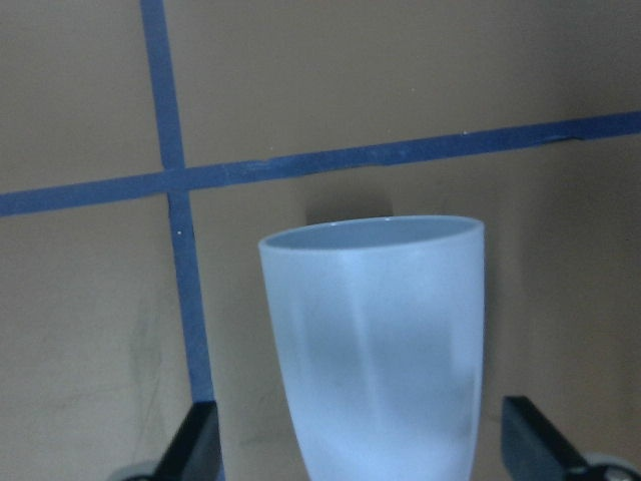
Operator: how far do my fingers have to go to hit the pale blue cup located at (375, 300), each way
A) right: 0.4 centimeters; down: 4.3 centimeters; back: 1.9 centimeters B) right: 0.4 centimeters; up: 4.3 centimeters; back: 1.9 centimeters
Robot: B
